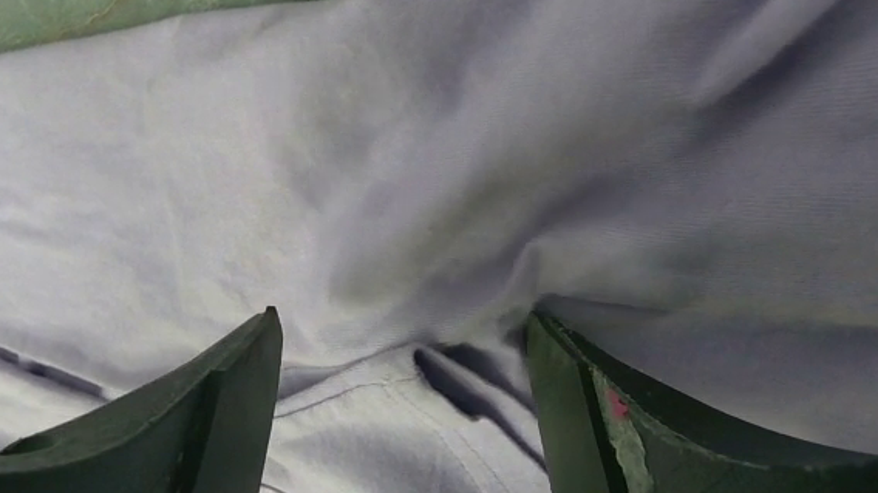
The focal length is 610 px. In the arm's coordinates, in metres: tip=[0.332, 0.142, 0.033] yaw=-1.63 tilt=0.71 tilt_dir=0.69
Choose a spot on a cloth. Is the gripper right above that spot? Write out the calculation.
Cloth: pixel (625, 119)
Spot straight below the gripper: (446, 293)
Offset right in the image ≈ 0.042 m
Offset up in the image ≈ 0.051 m
Image right, in the arm's axes = (cos(yaw), sin(yaw)) = (cos(-1.63), sin(-1.63)) = (-0.059, -0.998)
Image up, in the arm's axes = (-sin(yaw), cos(yaw)) = (0.998, -0.059)
Move = offset right * image right + offset up * image up = 0.042 * (-0.059, -0.998) + 0.051 * (0.998, -0.059) = (0.048, -0.045) m
New position = tip + move = (0.332, 0.142) + (0.048, -0.045) = (0.380, 0.097) m
Distance to move = sqrt(0.048^2 + (-0.045)^2) = 0.066 m
Lined up (within 0.02 m)? 0.066 >= 0.02, so no
